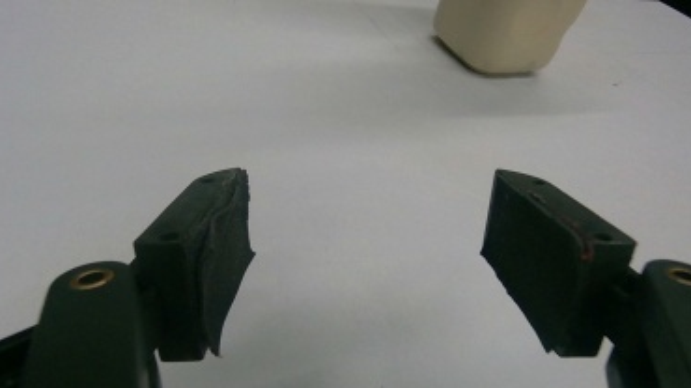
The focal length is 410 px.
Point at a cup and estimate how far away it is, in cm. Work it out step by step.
Position in the image: (508, 32)
Opposite edges: (437, 38), (563, 38)
Apparent span = 563 - 437 = 126 px
True span ~ 9.1 cm
Distance = focal length * true span / apparent span = 410 * 9.1 / 126 = 29.6 cm
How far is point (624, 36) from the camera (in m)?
0.458
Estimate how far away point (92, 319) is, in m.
0.062
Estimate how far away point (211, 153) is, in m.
0.189
